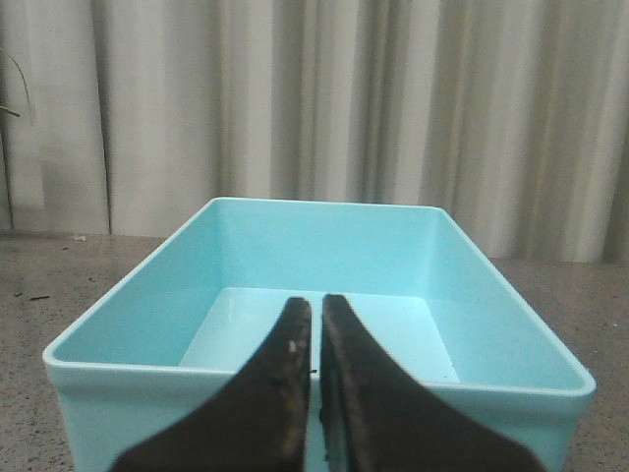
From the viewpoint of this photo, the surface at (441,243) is 0.462 m away.
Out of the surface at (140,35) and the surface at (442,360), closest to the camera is the surface at (442,360).
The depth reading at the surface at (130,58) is 0.625 m.
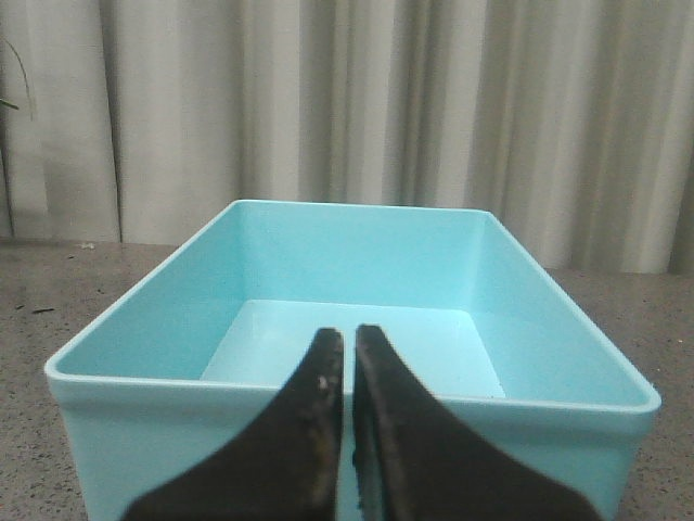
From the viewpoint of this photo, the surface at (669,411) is 0.376 m away.
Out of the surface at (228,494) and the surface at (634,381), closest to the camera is the surface at (228,494).
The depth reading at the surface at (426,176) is 0.679 m.
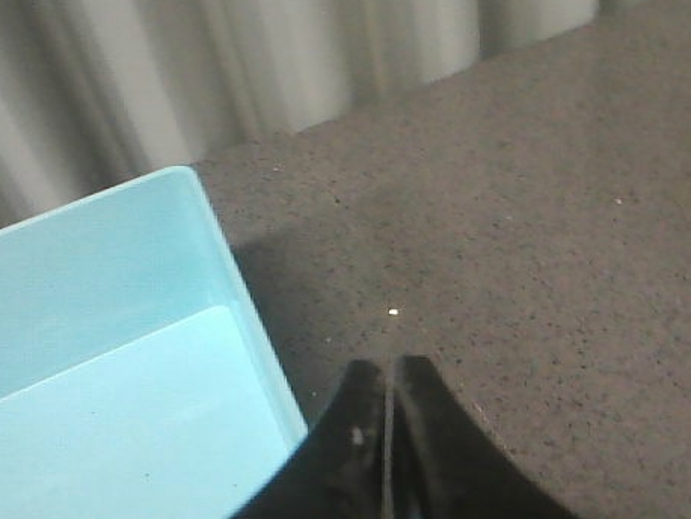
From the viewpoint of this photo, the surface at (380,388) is 0.103 m away.
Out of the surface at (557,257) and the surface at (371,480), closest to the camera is the surface at (371,480).
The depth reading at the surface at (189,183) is 0.388 m.
